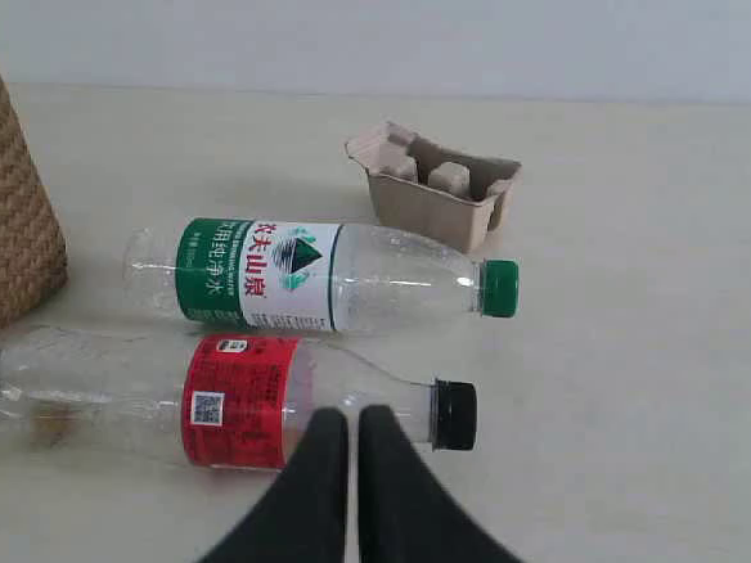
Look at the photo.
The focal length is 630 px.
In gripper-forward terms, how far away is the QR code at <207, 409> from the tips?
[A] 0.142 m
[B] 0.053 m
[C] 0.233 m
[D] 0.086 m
A
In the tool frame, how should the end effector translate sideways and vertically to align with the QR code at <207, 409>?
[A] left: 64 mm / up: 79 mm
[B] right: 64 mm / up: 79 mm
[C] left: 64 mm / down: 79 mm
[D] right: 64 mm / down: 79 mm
C
